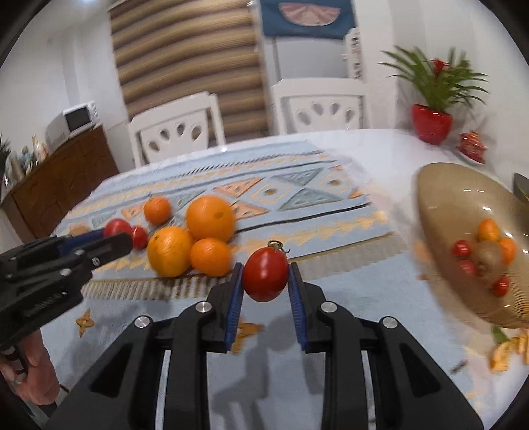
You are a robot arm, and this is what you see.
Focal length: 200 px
A string stretched from the stemmed tomato at x=265, y=274 to the patterned cloth at x=297, y=194 would measure 19.8cm.
The physical width of the stemmed tomato comes out to 2.5cm.
The image puts the patterned cloth at a depth of 28.7cm.
